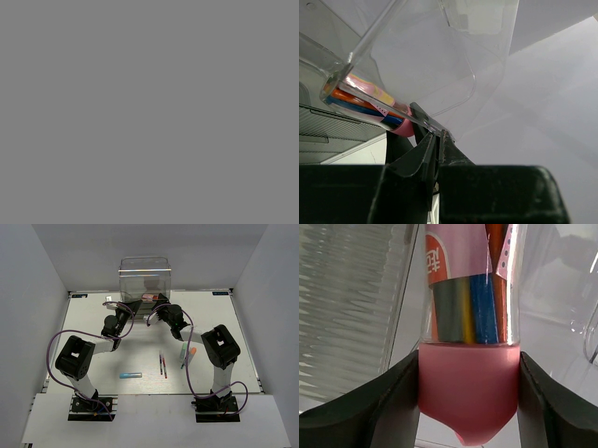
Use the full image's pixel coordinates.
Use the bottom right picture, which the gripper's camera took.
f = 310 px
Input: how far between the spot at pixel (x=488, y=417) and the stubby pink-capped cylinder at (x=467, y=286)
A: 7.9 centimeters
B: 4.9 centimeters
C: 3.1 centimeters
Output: B: 4.9 centimeters
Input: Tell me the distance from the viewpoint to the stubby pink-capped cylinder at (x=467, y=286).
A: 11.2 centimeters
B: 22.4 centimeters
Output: A: 11.2 centimeters
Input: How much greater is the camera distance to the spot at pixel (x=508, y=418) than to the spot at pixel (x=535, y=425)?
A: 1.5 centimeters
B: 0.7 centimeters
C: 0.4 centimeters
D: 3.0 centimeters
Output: D: 3.0 centimeters
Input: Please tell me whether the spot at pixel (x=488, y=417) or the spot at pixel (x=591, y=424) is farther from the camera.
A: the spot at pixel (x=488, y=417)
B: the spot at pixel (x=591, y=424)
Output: A: the spot at pixel (x=488, y=417)
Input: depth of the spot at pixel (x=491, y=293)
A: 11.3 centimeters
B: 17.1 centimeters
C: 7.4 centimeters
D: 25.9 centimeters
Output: A: 11.3 centimeters
